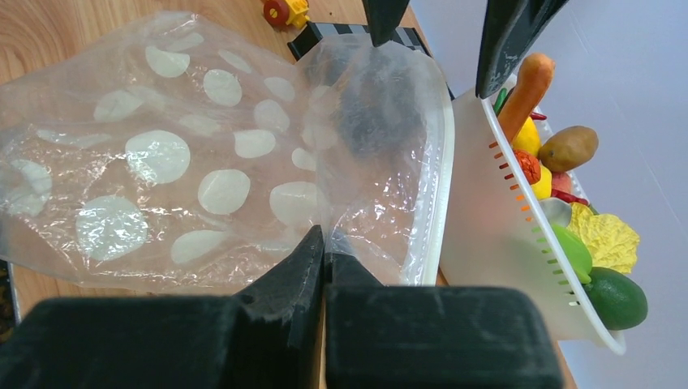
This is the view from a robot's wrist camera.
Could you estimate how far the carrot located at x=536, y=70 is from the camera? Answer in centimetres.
around 30.3 centimetres
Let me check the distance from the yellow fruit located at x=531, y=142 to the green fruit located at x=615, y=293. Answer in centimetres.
around 22.1 centimetres
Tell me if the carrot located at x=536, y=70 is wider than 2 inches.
no
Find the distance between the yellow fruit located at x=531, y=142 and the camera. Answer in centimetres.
around 49.1 centimetres
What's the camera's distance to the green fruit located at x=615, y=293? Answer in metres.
around 0.361 metres
